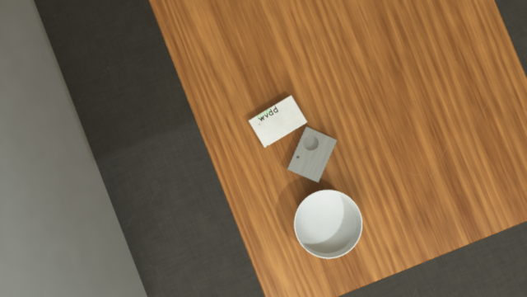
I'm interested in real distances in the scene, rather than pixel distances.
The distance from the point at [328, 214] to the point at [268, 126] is 6.8 inches.
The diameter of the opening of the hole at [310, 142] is 1.0 inches.
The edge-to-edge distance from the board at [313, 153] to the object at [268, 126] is 0.2 inches.
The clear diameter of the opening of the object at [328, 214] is 4.1 inches.
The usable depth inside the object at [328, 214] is 1.4 inches.
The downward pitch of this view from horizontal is 88 degrees.
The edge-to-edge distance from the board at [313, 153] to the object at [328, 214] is 0.5 inches.
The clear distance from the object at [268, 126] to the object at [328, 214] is 4.0 inches.
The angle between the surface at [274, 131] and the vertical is 90 degrees.
